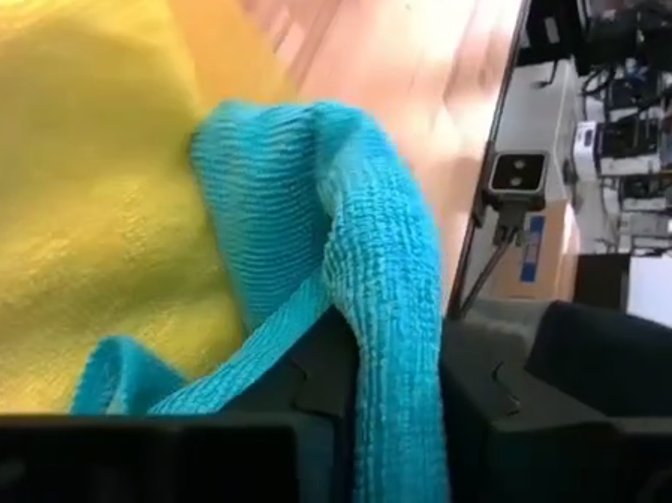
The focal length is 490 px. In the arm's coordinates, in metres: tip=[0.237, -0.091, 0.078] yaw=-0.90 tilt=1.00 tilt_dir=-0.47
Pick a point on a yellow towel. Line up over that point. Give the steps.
Yellow towel: at (47, 69)
Going straight down, the gripper lands at: (166, 299)
Offset right in the picture ~ -0.036 m
Offset up in the picture ~ 0.066 m
Picture right, in the arm's axes = (cos(yaw), sin(yaw)) = (cos(-0.90), sin(-0.90)) = (0.622, -0.783)
Picture up, in the arm's axes = (-sin(yaw), cos(yaw)) = (0.783, 0.622)
Move = offset right * picture right + offset up * picture up = -0.036 * (0.622, -0.783) + 0.066 * (0.783, 0.622) = (0.029, 0.069) m
New position = tip + move = (0.237, -0.091) + (0.029, 0.069) = (0.266, -0.022) m
Distance to move = sqrt(0.029**2 + 0.069**2) = 0.075 m
Lined up before moving (within 0.02 m)? 0.075 >= 0.02, so no
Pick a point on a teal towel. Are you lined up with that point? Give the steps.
Teal towel: at (273, 145)
Going straight down, the gripper lands at: (166, 299)
Offset right in the picture ~ 0.002 m
Offset up in the picture ~ 0.044 m
Picture right, in the arm's axes = (cos(yaw), sin(yaw)) = (cos(-0.90), sin(-0.90)) = (0.622, -0.783)
Picture up, in the arm's axes = (-sin(yaw), cos(yaw)) = (0.783, 0.622)
Move = offset right * picture right + offset up * picture up = 0.002 * (0.622, -0.783) + 0.044 * (0.783, 0.622) = (0.036, 0.026) m
New position = tip + move = (0.237, -0.091) + (0.036, 0.026) = (0.273, -0.065) m
Distance to move = sqrt(0.036**2 + 0.026**2) = 0.044 m
Lined up (within 0.02 m)? 0.044 >= 0.02, so no
